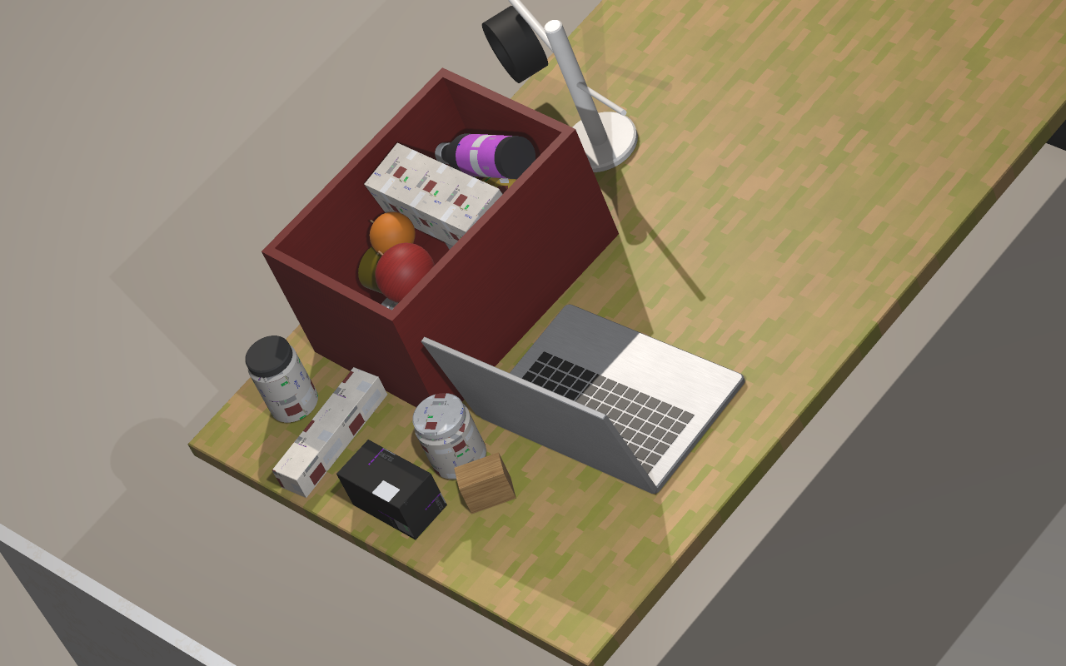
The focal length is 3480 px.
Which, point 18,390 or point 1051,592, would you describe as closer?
point 1051,592

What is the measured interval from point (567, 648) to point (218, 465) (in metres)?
0.665

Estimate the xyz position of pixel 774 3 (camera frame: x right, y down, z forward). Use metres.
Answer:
(0.353, -0.482, 5.089)

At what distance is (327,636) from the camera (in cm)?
560.0

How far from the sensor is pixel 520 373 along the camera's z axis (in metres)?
4.754

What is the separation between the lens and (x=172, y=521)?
5.857 m

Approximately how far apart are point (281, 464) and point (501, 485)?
0.329 metres

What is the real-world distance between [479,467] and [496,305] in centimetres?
25.6

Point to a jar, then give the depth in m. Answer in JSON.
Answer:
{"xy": [281, 379], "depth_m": 4.763}

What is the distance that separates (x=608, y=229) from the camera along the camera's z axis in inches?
191.43

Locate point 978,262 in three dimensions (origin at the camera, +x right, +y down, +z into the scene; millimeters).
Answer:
(729, -115, 5704)

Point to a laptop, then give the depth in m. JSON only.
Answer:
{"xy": [607, 379], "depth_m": 4.700}

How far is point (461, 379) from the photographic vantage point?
182.15 inches

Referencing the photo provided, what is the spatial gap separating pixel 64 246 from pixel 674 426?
2062mm

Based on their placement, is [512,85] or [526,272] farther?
[512,85]

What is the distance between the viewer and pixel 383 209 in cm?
485.2

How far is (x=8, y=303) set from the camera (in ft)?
20.718

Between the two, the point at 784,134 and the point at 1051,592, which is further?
the point at 1051,592

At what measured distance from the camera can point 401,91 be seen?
637.0 centimetres
